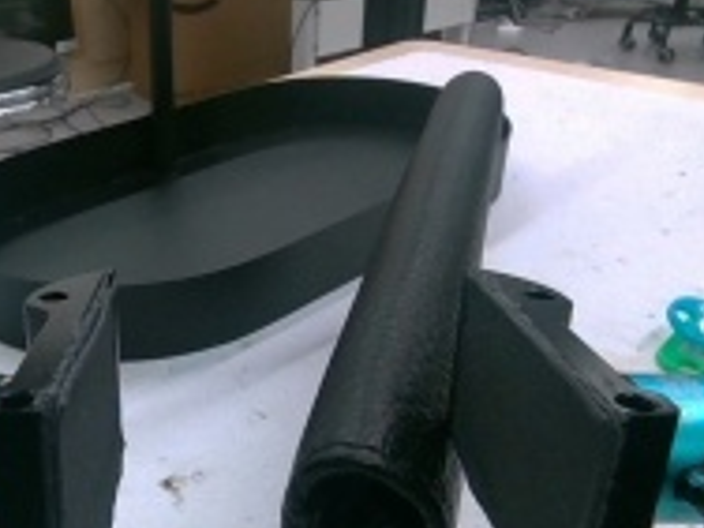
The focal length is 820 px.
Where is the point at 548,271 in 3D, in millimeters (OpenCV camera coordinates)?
(79, 4, 351)

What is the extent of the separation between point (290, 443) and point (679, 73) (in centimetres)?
328.3

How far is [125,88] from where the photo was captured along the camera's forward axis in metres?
2.871

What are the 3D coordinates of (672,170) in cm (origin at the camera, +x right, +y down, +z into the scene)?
(16.5, -4.8, 46.4)

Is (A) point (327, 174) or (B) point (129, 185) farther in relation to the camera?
(A) point (327, 174)

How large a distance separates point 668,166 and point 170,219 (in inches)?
10.53

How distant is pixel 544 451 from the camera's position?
0.088 metres

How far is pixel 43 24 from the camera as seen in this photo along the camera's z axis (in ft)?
9.548

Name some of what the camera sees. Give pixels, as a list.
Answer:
- case [398,368]
- tray wall [35,275]

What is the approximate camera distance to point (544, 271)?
35.1cm

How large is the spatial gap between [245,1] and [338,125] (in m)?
2.263

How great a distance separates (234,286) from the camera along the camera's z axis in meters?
0.279

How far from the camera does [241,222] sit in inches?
14.89

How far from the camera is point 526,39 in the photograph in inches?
139.61

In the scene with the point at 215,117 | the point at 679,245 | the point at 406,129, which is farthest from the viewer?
the point at 406,129

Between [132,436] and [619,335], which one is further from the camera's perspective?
[619,335]

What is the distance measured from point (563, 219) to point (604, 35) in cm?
353.4

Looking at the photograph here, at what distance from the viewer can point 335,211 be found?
39.4cm
